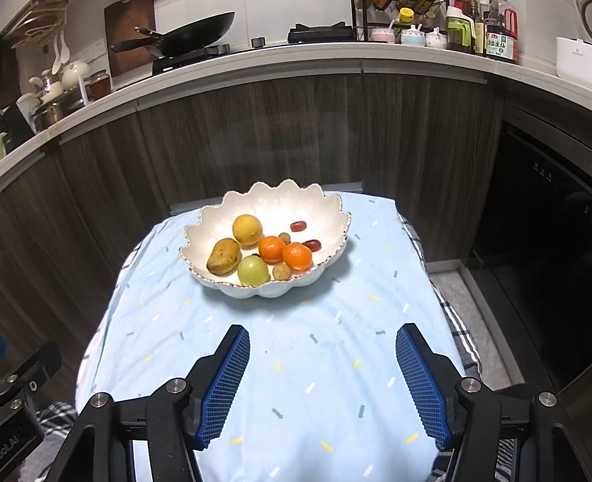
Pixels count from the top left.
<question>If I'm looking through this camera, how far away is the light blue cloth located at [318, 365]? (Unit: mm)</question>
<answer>Approx. 317 mm.</answer>
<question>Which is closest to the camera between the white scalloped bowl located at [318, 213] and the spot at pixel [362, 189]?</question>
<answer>The white scalloped bowl located at [318, 213].</answer>
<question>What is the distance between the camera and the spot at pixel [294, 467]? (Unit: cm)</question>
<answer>Approx. 22.1 cm.</answer>
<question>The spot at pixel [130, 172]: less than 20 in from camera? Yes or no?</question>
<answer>No.</answer>
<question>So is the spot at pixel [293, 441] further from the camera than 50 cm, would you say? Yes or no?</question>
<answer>No.</answer>
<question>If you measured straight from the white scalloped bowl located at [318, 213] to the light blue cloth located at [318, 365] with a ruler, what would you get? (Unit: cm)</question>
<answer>Approx. 28.3 cm.</answer>
